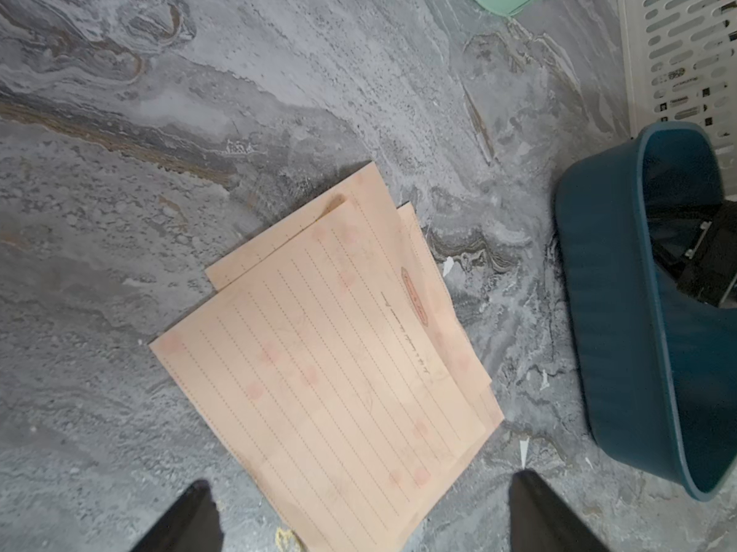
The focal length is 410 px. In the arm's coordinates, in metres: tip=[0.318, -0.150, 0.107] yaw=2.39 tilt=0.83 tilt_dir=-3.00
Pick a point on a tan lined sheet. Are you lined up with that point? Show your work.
Tan lined sheet: at (307, 366)
Spot straight below the gripper: (238, 415)
Error right in the picture ~ 0.031 m
Error up in the picture ~ 0.017 m
Picture right, in the arm's axes = (cos(yaw), sin(yaw)) = (cos(2.39), sin(2.39)) = (-0.731, 0.683)
Picture up, in the arm's axes = (-sin(yaw), cos(yaw)) = (-0.683, -0.731)
Move = error right * picture right + error up * picture up = 0.031 * (-0.731, 0.683) + 0.017 * (-0.683, -0.731) = (-0.034, 0.009) m
Goal = tip + move = (0.318, -0.150) + (-0.034, 0.009) = (0.284, -0.141) m
Distance to move = sqrt((-0.034)**2 + 0.009**2) = 0.035 m
Lined up (within 0.02 m)? 0.035 >= 0.02, so no
